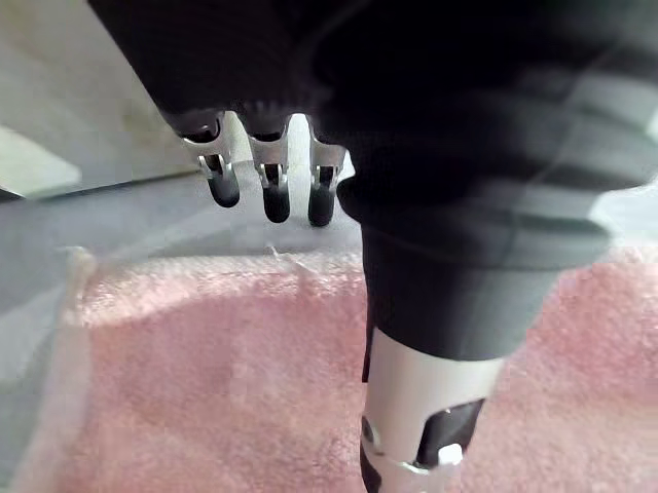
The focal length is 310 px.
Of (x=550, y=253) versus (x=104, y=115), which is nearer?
(x=550, y=253)

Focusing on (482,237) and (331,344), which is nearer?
(482,237)

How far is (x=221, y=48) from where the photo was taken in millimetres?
61

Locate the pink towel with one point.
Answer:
(207,381)

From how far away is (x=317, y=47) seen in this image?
0.176 feet

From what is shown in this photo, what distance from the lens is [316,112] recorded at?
0.066 m

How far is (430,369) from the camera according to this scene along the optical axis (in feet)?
0.215

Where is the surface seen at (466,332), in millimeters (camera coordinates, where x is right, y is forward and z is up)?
(25, 61, -15)

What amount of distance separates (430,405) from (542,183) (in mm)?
50

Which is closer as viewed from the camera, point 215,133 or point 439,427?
point 439,427

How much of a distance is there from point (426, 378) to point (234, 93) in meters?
0.077

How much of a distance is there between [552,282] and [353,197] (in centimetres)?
4.3

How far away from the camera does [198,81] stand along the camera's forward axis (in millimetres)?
70

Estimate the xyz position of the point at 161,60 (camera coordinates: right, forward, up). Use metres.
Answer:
(-0.036, 0.064, 0.041)

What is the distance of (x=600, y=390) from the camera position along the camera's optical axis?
5.18 inches

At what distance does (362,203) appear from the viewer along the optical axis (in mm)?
62

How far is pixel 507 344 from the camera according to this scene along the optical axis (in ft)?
0.211
